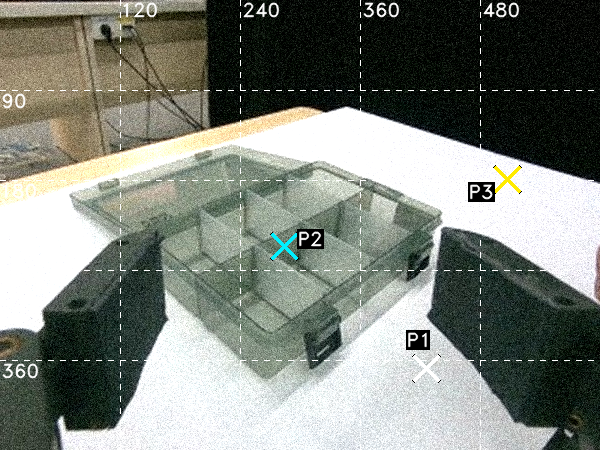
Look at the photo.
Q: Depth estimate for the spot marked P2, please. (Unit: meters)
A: Approximately 0.30 m.
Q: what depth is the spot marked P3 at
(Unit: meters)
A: Approximately 0.50 m.
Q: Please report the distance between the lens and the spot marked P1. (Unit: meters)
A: Approximately 0.25 m.
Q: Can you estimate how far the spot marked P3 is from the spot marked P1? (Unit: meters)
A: Approximately 0.33 m.
